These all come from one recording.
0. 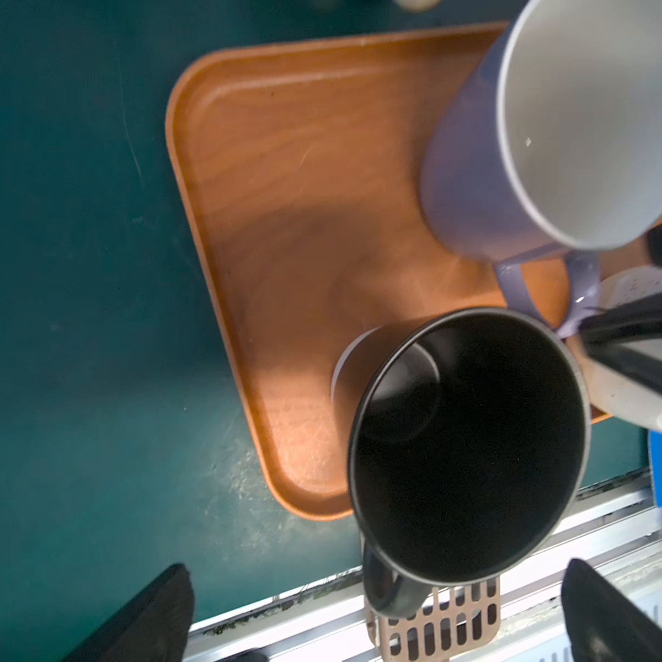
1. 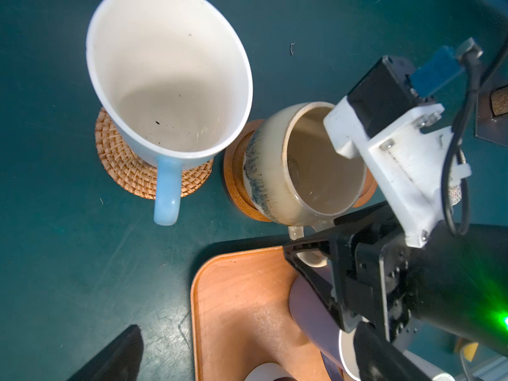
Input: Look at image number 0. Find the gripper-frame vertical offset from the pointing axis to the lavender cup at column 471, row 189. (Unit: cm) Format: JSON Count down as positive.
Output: {"down_cm": -7}
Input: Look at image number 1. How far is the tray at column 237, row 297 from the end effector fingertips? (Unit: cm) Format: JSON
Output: {"result_cm": 15}
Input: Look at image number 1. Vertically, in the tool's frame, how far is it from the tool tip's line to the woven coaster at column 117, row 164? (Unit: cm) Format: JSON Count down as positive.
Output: {"down_cm": -3}
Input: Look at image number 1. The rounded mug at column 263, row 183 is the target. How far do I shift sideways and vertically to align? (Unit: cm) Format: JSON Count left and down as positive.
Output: {"left_cm": -1, "down_cm": -2}
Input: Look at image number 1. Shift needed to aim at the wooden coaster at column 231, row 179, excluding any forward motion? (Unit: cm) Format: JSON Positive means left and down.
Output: {"left_cm": 2, "down_cm": 0}
